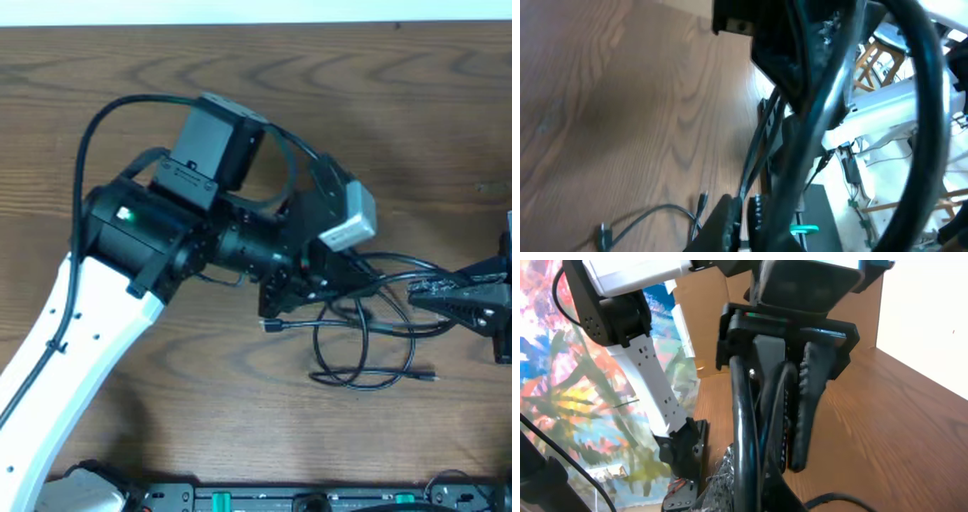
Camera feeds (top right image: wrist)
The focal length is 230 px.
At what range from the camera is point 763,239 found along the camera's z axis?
0.06 metres

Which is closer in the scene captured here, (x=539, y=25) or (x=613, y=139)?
(x=613, y=139)

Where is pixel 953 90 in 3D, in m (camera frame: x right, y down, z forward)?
(0.284, -0.050, 0.307)

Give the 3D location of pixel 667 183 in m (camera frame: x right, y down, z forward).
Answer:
(-0.147, 0.108, 0.424)

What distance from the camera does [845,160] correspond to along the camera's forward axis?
1.89 metres

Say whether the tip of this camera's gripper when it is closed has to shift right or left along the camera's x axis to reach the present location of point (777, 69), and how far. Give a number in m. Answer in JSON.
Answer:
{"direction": "right", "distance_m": 0.018}

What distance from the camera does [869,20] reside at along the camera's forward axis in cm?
13.6

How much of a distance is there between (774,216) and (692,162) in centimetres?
42.4

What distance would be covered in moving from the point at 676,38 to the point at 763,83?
294 millimetres

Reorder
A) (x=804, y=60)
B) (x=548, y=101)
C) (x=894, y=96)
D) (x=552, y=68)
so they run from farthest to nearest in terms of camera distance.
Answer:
(x=552, y=68) > (x=548, y=101) > (x=894, y=96) > (x=804, y=60)

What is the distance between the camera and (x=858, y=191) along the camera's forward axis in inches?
68.90

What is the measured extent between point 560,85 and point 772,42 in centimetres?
52.2

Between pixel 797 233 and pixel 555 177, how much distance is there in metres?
0.43

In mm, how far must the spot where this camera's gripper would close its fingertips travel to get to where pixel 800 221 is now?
401

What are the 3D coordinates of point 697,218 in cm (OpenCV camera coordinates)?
(-8.6, 16.4, 40.4)

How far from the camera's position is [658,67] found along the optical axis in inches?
23.11

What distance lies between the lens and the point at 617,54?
565 millimetres

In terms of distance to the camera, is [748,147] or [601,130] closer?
[601,130]

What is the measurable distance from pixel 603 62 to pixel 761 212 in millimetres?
602

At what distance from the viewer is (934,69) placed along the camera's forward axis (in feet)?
0.15

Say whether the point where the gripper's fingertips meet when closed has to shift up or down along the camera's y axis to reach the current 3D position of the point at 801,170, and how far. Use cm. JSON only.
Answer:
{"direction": "up", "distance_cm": 2.2}

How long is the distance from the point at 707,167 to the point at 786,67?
384 millimetres

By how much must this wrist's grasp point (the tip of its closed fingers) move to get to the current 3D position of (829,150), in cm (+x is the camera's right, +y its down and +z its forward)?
(13.8, 0.5, 27.8)

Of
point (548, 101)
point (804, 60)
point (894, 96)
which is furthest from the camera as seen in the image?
point (548, 101)

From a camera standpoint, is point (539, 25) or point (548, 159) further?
point (539, 25)

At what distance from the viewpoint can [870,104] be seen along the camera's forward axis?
0.36 meters

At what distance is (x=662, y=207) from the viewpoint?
397 mm
